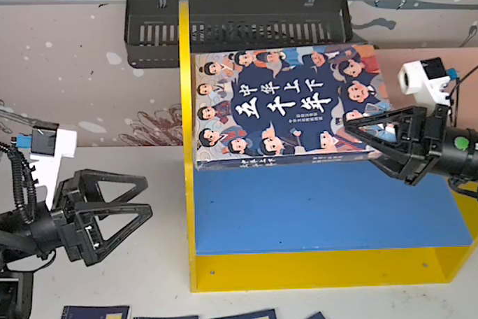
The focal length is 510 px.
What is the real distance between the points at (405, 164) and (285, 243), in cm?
35.0
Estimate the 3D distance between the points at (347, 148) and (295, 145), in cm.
6.0
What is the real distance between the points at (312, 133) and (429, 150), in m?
0.129
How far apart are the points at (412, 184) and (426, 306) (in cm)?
45.1
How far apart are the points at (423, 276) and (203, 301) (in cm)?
43.2
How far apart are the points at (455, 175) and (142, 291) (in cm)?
61.8
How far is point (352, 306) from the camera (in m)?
0.965
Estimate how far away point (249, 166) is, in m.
0.612
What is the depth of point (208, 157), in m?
0.602
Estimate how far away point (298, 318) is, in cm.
93.8
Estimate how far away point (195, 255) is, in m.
0.889
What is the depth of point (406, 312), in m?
0.959
